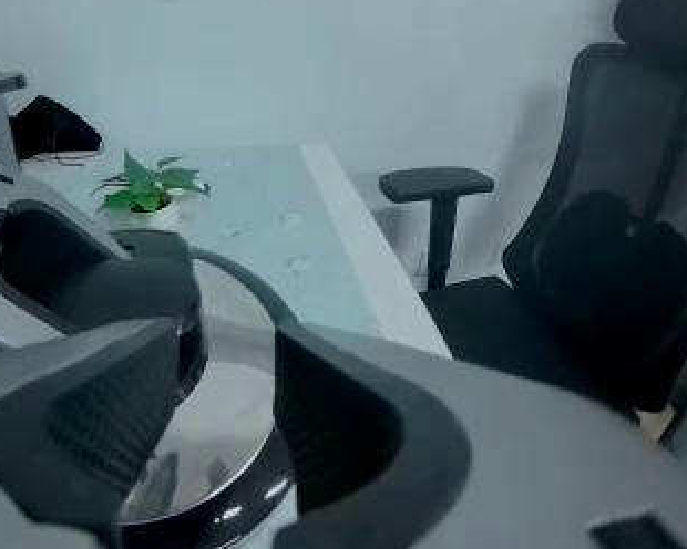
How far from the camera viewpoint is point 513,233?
1058mm

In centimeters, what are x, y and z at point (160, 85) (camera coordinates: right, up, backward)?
(-33.7, 34.9, -49.4)

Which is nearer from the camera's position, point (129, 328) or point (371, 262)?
point (129, 328)

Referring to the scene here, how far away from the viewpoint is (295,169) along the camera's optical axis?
1.673ft

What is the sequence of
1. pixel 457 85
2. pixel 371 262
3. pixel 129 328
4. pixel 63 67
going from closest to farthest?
pixel 129 328, pixel 371 262, pixel 63 67, pixel 457 85

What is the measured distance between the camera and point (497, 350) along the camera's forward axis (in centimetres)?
72.5

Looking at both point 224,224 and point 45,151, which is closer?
point 224,224

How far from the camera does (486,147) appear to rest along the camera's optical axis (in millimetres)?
818

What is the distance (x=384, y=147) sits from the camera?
73.1cm

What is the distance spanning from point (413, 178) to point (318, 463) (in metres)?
0.576

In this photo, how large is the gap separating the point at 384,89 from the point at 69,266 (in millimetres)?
670

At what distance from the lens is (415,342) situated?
29.6 cm

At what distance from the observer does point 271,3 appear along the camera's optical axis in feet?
1.514

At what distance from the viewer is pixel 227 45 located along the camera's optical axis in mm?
487

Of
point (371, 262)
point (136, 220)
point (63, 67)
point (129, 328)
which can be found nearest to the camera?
point (129, 328)

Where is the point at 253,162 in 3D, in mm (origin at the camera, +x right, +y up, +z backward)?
(-144, 181, -519)

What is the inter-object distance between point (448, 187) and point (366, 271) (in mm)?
339

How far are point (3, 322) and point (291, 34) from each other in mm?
634

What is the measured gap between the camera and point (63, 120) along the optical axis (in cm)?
43.7

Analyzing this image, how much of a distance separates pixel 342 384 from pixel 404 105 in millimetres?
716

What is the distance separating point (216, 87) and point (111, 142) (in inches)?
10.16

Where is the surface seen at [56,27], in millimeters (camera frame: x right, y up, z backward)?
(-518, 435, -346)

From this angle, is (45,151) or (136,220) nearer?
(136,220)
